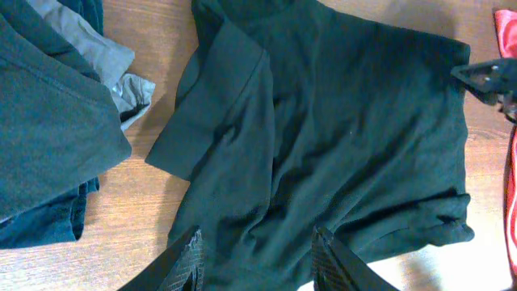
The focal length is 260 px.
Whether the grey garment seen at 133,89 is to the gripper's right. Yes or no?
No.
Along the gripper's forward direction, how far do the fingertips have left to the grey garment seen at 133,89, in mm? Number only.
215
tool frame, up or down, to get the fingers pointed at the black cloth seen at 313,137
down
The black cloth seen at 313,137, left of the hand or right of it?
right
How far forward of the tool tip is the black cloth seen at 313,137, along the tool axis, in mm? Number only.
276
